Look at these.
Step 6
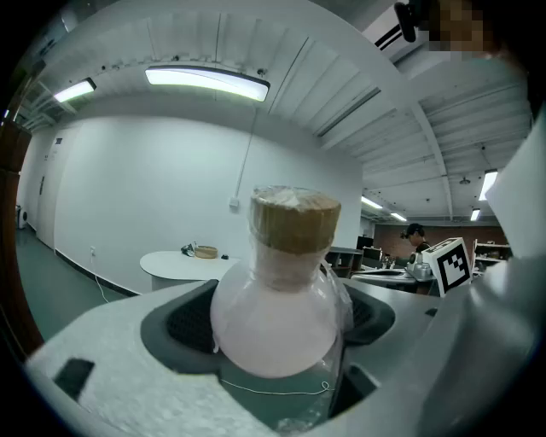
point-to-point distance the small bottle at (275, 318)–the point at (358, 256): 290.8 cm.
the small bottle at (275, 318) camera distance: 5.5 cm.
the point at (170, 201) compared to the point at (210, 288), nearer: The point at (210, 288).
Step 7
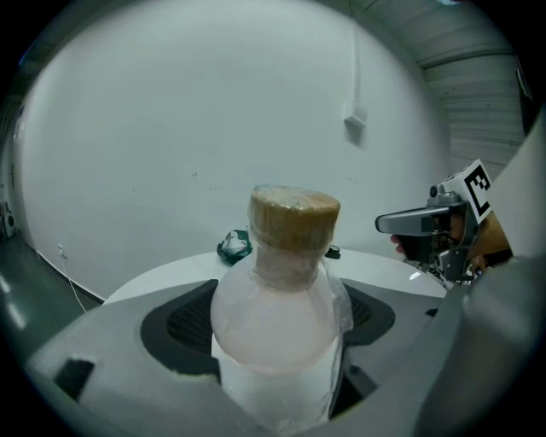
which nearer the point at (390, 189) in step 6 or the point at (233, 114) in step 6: The point at (233, 114) in step 6.
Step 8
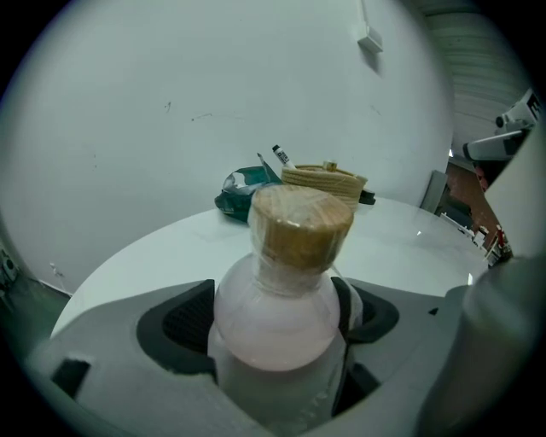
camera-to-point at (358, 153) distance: 35.8 cm.
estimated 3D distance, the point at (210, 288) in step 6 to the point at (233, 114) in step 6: 186.2 cm.
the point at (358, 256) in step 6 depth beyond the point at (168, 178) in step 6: 118.4 cm.
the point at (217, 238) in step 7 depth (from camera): 43.5 cm.
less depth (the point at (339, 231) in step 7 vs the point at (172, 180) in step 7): The point at (172, 180) in step 7.
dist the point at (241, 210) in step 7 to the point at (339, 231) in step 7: 44.0 cm.
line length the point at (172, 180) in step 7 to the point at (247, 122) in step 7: 30.3 cm.
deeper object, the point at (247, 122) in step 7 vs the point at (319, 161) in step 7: The point at (319, 161) in step 7.
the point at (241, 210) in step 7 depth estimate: 42.7 cm.
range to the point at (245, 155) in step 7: 37.7 cm.
